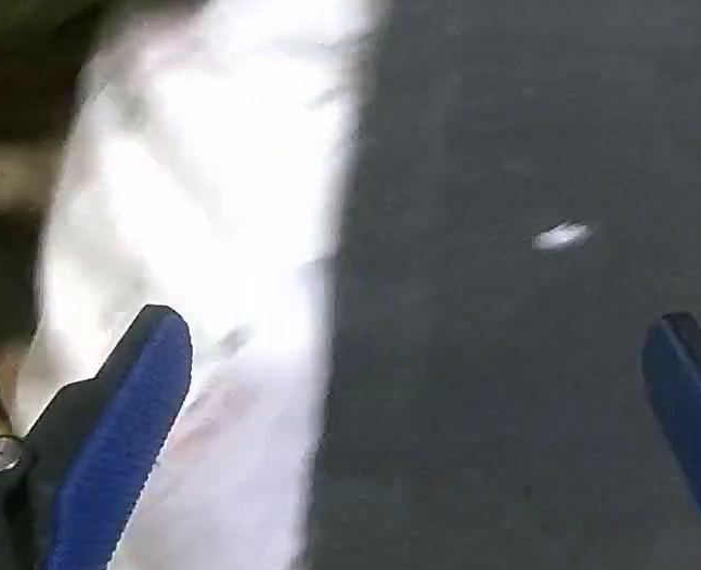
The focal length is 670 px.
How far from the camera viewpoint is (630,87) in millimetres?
240

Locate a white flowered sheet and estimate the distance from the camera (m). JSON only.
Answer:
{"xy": [206, 140], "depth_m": 0.204}

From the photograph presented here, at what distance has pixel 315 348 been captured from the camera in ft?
0.665

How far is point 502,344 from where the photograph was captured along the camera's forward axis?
221 millimetres

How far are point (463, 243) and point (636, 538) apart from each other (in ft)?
0.415

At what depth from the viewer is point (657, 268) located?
0.766 ft

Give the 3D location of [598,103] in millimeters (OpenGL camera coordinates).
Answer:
(95, 68, -237)

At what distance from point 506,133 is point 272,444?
5.24 inches

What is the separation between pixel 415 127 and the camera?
0.728 ft

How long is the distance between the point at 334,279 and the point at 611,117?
0.125m

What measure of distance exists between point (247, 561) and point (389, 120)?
151 millimetres

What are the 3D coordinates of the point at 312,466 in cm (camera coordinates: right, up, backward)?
(-1.2, -5.6, -19.9)

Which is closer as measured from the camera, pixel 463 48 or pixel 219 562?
pixel 219 562

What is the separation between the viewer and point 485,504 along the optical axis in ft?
0.687

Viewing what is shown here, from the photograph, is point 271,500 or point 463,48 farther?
point 463,48

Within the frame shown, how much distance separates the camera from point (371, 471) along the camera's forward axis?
0.203 meters

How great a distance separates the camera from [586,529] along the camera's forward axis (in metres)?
0.213

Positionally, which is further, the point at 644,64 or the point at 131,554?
the point at 644,64
